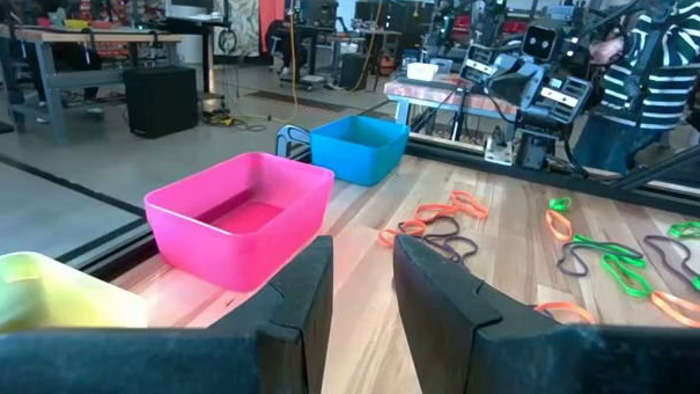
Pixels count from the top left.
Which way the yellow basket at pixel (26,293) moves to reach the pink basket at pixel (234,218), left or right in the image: right.
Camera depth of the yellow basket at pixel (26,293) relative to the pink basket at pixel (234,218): closer.
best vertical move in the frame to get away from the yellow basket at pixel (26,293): up
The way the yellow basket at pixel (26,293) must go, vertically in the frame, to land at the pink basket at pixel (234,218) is up.
